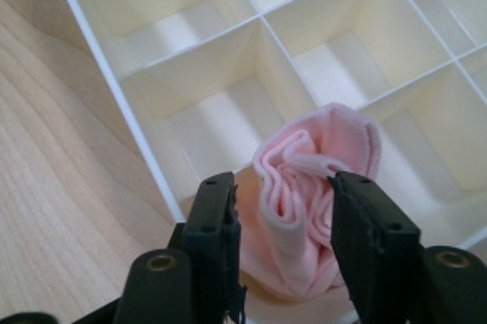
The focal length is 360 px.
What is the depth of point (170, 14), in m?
0.208
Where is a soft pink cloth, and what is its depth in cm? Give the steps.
Position in the image: (326, 143)
Opposite edges: (272, 291), (327, 105)
Apparent size = √((327 − 272)² + (291 − 105)²) = 194 px
Actual size ≈ 7.2 cm
Depth = focal length × actual size ÷ apparent size = 360 × 7.2 ÷ 194 = 13.4 cm
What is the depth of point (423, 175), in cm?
18.8
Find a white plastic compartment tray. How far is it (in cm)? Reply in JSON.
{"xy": [462, 57], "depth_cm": 15.4}
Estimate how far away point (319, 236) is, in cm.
13.2
